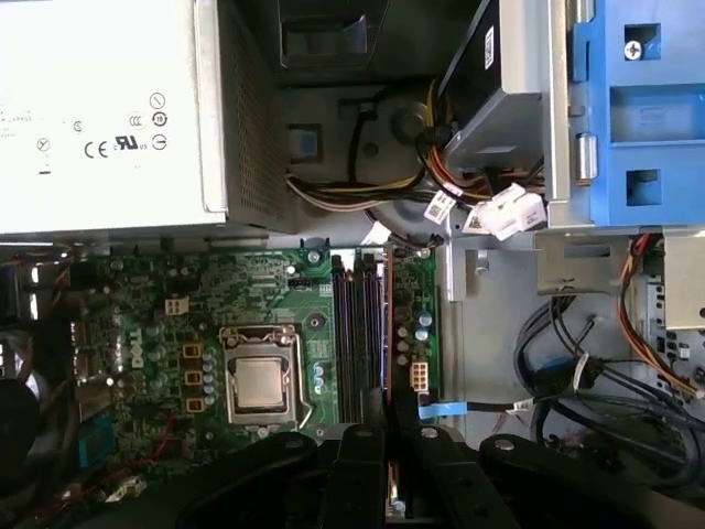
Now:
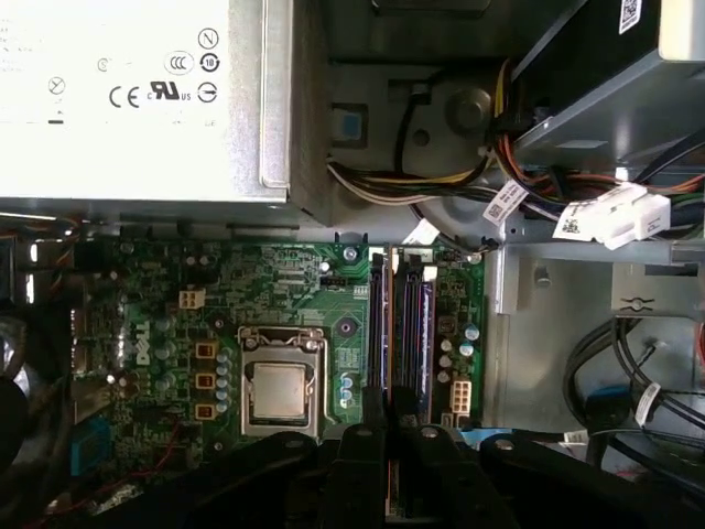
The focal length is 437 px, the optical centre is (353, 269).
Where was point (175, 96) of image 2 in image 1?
[135, 146]
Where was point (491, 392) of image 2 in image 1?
[450, 372]
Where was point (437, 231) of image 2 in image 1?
[389, 232]
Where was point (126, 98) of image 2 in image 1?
[97, 150]
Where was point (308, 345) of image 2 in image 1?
[283, 340]
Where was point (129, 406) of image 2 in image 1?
[128, 405]
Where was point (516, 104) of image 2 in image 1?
[444, 115]
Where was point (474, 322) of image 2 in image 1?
[428, 310]
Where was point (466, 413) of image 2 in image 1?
[425, 391]
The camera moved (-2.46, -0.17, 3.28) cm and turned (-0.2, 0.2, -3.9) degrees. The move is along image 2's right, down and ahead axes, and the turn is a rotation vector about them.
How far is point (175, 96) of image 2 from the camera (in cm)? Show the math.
Match in image 1: (135, 146)
Lens distortion: small
With the camera's turn undone = (135, 146) rotated by (0.2, -0.2, 3.9) degrees = (142, 129)
Disparity in x = 142 - 175 = -33 px
Pixels from centre = 142 - 353 = -211 px
Depth = (focal length · move right - pixels from centre · move ahead) / disparity = (437 · (-2.46) - (-211) · 3.28) / (-33) = (-1075.02 - (-692.08)) / (-33) = -382.94 / (-33) = 11.6 cm
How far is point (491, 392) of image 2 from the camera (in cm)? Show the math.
Match in image 1: (450, 372)
Lens distortion: small
With the camera's turn undone = (450, 372) rotated by (0.2, -0.2, 3.9) degrees = (441, 377)
Disparity in x = 441 - 491 = -50 px
Pixels from centre = 441 - 353 = 88 px
Depth = (focal length · move right - pixels from centre · move ahead) / disparity = (437 · (-2.46) - 88 · 3.28) / (-50) = (-1075.02 - 288.64) / (-50) = -1363.66 / (-50) = 27.3 cm
